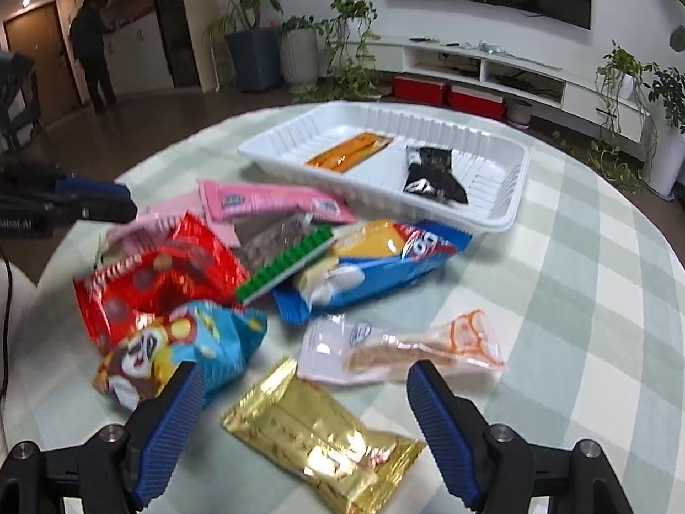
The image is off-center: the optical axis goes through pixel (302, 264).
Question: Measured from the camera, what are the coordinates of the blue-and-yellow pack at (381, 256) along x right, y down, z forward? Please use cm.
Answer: [4.6, -1.3, 20.0]

